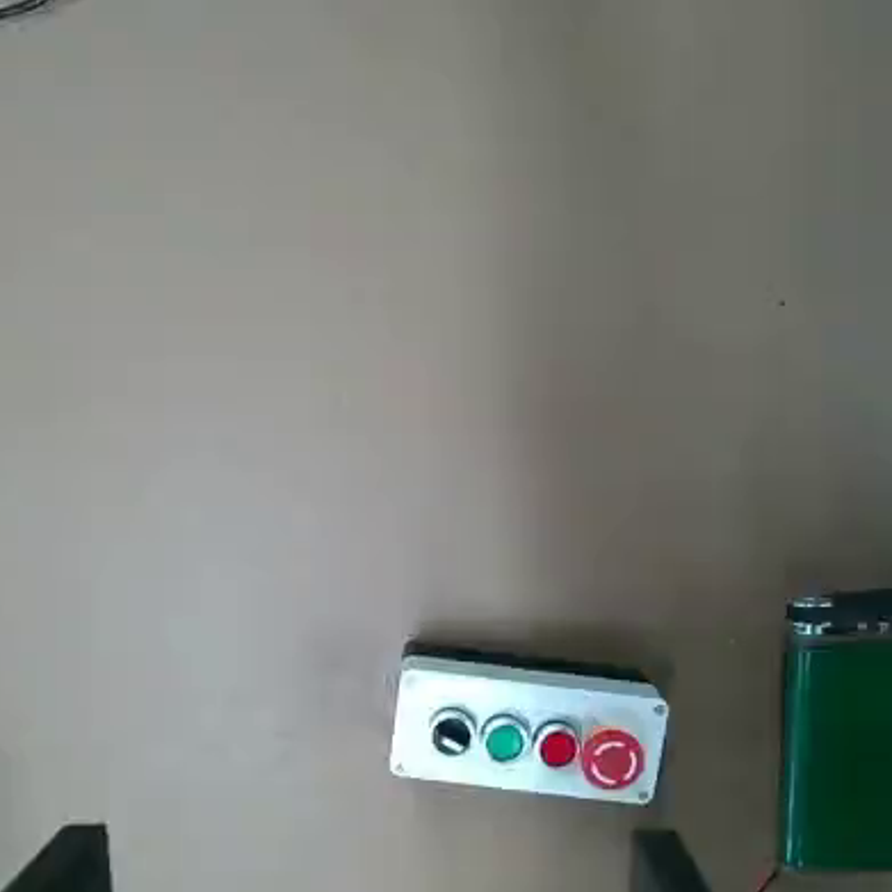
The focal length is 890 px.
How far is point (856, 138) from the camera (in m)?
0.564
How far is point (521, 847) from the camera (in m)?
0.642
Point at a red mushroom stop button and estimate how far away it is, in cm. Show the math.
Location: (610, 753)
Edge pixels: (582, 758), (644, 758)
Size in the image = 644 - 582 = 62 px
Real size ≈ 3.8 cm
Depth = focal length · real size / size in the image = 890 · 3.8 / 62 = 54.5 cm
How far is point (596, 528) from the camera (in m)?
0.604
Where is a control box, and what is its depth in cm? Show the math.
Location: (482, 719)
Edge pixels: (398, 708), (663, 741)
Size in the image = √((663 - 398)² + (741 - 708)²) = 267 px
Real size ≈ 16.8 cm
Depth = focal length · real size / size in the image = 890 · 16.8 / 267 = 56.0 cm
